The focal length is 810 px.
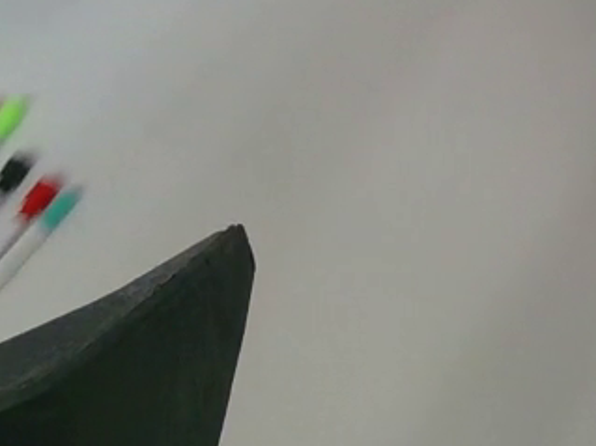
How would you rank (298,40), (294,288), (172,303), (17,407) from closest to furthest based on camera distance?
(17,407)
(172,303)
(294,288)
(298,40)

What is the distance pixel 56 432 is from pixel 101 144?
0.596 metres

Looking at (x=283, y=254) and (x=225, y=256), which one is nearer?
(x=225, y=256)

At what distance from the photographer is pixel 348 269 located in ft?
1.899

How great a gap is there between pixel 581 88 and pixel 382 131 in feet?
0.541

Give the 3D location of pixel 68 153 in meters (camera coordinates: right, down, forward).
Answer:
(-0.169, -0.055, 0.668)

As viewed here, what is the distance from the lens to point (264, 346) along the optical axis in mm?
565

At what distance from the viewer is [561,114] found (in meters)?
0.605

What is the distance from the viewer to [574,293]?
1.764 feet

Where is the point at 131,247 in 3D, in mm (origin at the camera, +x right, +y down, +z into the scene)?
(-113, 16, 620)

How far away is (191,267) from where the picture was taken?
12.7 cm

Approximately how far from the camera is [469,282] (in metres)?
0.557

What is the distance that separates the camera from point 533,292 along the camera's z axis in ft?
1.783

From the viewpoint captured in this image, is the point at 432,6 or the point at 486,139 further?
the point at 432,6

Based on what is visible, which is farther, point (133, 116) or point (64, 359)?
point (133, 116)

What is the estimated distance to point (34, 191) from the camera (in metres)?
0.654

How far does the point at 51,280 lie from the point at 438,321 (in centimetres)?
27.1

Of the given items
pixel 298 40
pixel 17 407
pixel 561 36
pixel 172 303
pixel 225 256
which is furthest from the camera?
pixel 298 40

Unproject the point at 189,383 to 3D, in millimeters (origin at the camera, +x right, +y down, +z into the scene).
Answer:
(-15, 23, 126)

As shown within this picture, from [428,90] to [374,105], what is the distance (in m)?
0.045

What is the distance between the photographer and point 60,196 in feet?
2.131

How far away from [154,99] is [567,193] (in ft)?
1.098

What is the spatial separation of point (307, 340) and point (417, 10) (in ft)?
0.986
